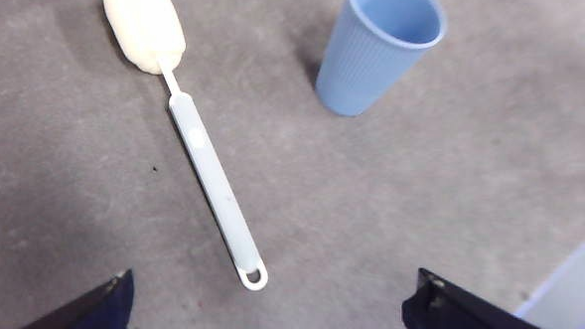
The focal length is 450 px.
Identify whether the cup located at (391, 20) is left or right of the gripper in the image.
right
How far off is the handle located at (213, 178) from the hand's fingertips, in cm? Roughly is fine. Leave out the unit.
22
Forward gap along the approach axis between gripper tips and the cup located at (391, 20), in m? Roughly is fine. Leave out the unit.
0.31
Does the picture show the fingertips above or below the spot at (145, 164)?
below
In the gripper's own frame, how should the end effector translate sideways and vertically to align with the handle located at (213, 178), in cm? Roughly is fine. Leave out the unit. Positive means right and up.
-5, -4
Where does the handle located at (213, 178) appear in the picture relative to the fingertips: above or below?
above
